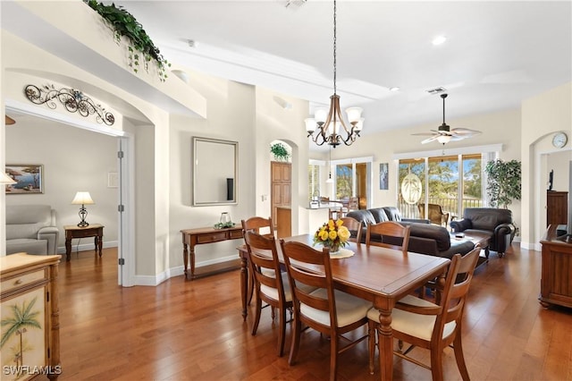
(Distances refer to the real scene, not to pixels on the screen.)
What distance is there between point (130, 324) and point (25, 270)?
1296mm

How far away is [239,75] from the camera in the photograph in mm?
4195

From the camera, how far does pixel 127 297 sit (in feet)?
10.9

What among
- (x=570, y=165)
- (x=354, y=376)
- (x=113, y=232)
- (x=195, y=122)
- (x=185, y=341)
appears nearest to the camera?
(x=354, y=376)

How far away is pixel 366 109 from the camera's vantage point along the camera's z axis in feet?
20.2

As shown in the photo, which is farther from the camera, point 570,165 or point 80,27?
point 570,165

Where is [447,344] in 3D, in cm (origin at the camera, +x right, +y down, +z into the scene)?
(102, 98, 165)

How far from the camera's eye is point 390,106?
19.3 feet

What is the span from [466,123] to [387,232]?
235 inches

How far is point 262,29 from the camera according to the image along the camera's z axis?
291 centimetres

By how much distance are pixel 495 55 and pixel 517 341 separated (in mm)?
3445

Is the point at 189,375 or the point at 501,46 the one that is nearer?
the point at 189,375

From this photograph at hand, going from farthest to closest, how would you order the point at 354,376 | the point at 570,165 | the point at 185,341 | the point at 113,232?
the point at 113,232 → the point at 570,165 → the point at 185,341 → the point at 354,376

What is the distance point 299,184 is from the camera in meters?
5.52

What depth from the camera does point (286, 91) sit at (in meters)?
4.89

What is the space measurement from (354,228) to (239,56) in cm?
271

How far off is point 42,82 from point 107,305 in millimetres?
2453

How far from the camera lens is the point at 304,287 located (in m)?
2.34

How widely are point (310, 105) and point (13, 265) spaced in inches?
207

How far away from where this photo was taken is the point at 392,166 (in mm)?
8367

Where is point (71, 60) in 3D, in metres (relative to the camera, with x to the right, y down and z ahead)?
(-1.87, -1.14, 2.28)

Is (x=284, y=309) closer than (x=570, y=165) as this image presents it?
Yes

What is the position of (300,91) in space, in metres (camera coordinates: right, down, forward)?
(0.28, -1.84, 4.86)
